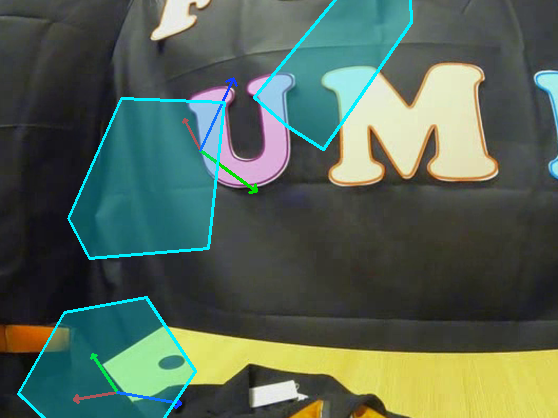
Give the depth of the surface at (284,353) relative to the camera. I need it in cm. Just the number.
58.2
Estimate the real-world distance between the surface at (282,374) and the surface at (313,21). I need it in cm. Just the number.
87.9
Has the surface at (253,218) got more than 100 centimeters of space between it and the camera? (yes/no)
no
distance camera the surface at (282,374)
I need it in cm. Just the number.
48.4
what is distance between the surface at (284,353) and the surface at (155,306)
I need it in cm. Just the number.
55.6
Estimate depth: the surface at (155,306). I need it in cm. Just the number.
97.7
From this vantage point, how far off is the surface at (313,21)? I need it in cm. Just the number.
75.1
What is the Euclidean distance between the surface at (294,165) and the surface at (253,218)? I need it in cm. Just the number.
17.0
